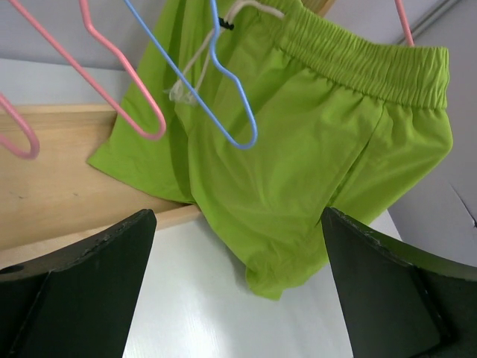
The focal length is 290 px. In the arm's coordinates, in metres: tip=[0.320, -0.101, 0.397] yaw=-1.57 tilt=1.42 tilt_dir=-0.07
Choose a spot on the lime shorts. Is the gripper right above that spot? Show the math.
Lime shorts: at (298, 149)
Going straight down, the gripper lands at: (134, 300)
Error right in the image ≈ 0.109 m
Error up in the image ≈ 0.126 m
Image right, in the arm's axes = (cos(yaw), sin(yaw)) = (cos(-1.57), sin(-1.57)) = (0.001, -1.000)
Image up, in the arm's axes = (-sin(yaw), cos(yaw)) = (1.000, 0.001)
Move = error right × image right + error up × image up = 0.109 × (0.001, -1.000) + 0.126 × (1.000, 0.001) = (0.126, -0.109) m
New position = tip + move = (0.320, -0.101) + (0.126, -0.109) = (0.446, -0.210) m
Length of the move = √(0.126² + (-0.109)²) = 0.167 m
Lined up (within 0.02 m)? 0.167 ≥ 0.02, so no
